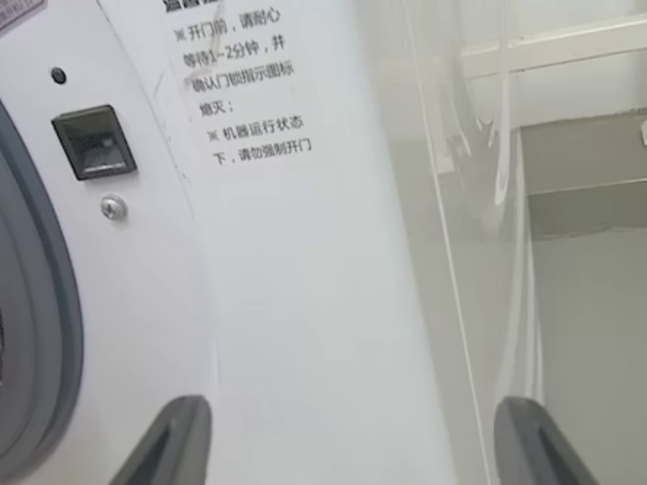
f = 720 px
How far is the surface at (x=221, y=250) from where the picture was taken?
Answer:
20.7 centimeters
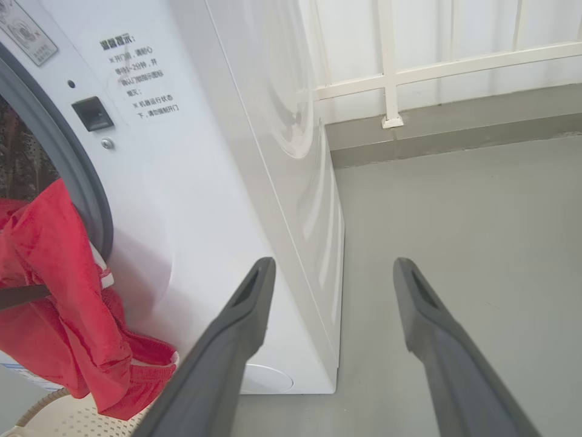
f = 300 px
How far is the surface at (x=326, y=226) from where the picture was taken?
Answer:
48.2 centimeters
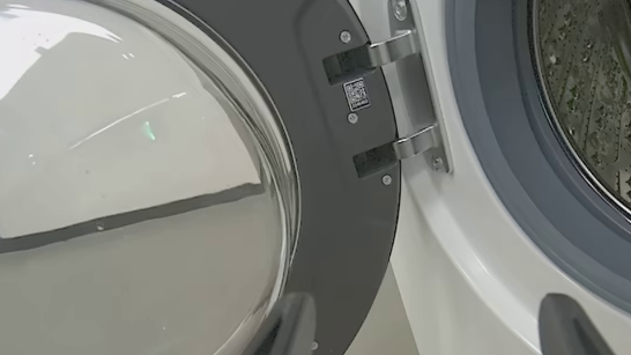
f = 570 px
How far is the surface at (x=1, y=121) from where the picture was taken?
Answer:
33.9 centimeters
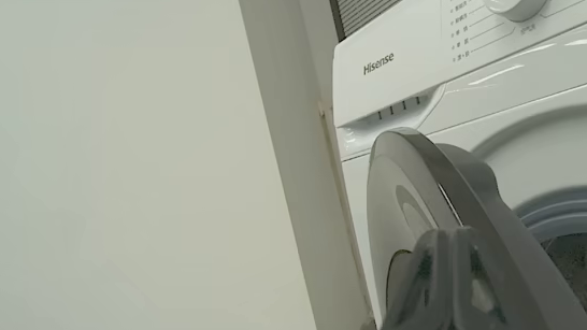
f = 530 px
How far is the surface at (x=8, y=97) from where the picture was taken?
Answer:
156.9 centimeters
